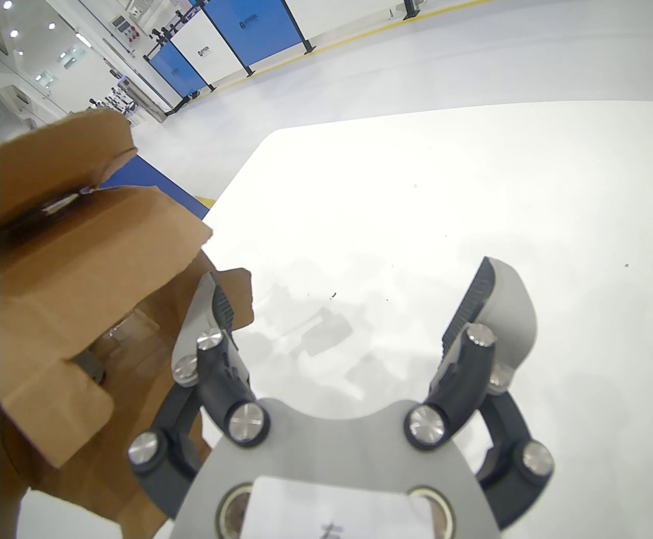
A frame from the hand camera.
- Which is further off, the surface at column 535, row 76 or the surface at column 287, row 17? Answer in JSON.
- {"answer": "surface at column 287, row 17"}
- Depth of the surface at column 544, row 23 from the viewer? Measure in feet. Round it. Answer in JSON.
- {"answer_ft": 5}
- Which of the two, the surface at column 434, row 153 or the surface at column 189, row 153, is further from the camera? Answer in JSON.
- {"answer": "surface at column 189, row 153"}
- Estimate depth: the surface at column 223, row 53. Measure in feet. Round it. Answer in JSON.
- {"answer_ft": 12}
